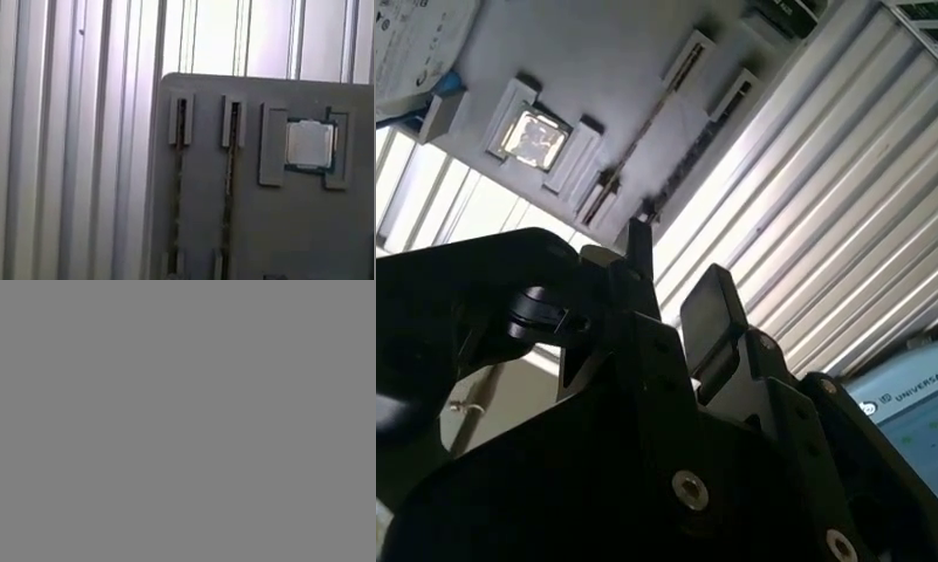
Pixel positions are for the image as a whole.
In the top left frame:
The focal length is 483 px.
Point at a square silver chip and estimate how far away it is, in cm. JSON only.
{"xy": [312, 144], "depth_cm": 33.6}
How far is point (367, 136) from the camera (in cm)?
34.4
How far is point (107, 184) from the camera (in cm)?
35.0
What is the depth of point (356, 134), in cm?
34.4
